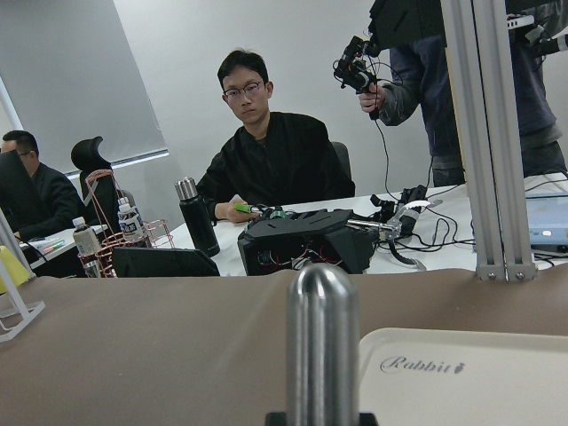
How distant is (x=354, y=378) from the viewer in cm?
9.6

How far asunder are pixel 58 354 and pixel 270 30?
2337 millimetres

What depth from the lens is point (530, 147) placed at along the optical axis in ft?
4.567

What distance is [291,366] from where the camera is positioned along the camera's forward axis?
0.099 meters

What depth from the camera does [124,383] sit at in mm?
562

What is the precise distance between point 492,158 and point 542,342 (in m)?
0.214

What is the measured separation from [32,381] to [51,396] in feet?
0.252

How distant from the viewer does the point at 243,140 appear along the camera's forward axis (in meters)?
1.708

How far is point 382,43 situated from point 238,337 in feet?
2.843

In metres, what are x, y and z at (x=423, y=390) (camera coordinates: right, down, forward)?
(0.138, 0.179, 0.409)

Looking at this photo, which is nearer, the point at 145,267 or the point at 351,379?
the point at 351,379

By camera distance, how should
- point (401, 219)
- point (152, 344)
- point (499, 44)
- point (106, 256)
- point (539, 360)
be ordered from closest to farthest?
point (539, 360), point (499, 44), point (152, 344), point (401, 219), point (106, 256)

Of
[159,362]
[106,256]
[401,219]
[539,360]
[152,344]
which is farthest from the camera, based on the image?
[106,256]

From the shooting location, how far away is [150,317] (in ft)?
2.400

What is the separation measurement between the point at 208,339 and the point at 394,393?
298 mm

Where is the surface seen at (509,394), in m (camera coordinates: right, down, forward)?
(0.207, 0.169, 0.377)

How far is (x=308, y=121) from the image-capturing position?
1.645 metres

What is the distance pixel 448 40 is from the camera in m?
0.466

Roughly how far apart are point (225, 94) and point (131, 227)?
0.673 meters

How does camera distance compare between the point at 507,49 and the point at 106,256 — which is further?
the point at 106,256

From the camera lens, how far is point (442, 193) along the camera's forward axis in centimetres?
123.1

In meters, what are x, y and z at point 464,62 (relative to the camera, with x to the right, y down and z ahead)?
(0.205, -0.170, 0.467)

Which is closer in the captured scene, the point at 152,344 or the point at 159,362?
the point at 159,362
